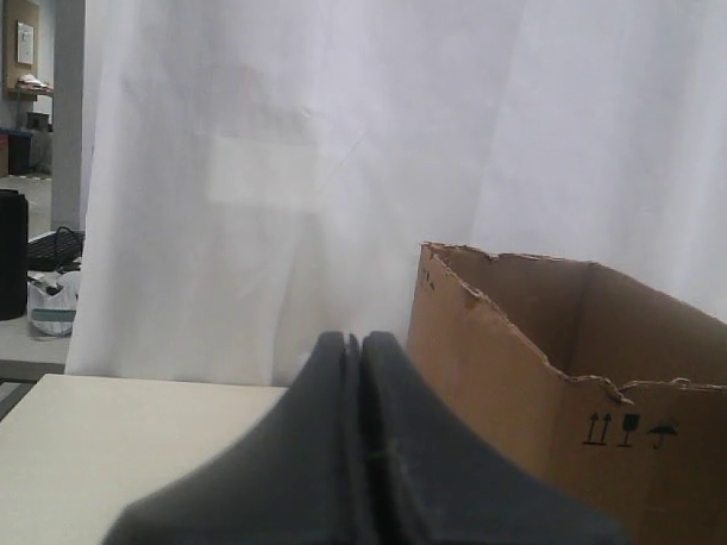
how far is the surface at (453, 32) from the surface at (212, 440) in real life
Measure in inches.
Approx. 19.0 inches
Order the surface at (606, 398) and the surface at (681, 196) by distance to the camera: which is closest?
The surface at (606, 398)
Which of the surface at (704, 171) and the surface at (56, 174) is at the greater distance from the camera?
The surface at (56, 174)
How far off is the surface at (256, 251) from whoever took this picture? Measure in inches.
Approx. 25.7 inches
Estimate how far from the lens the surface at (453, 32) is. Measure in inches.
Approx. 23.6 inches
